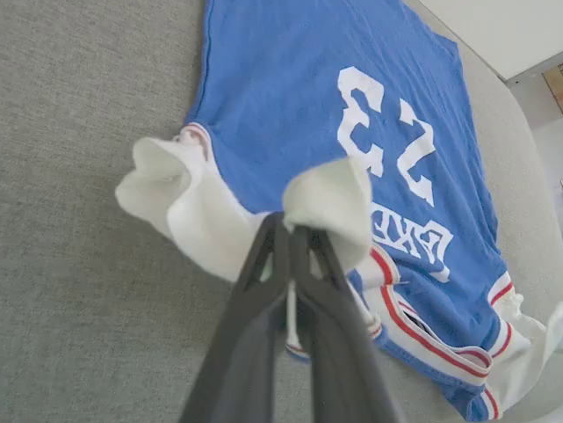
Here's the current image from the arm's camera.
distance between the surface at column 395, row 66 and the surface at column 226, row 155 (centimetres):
24.3
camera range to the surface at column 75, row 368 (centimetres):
17.5
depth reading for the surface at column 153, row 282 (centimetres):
20.1
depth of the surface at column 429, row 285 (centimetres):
31.7
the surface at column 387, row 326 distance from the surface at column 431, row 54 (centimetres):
34.3
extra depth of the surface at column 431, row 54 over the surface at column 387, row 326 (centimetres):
20.9
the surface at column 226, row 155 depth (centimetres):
22.7
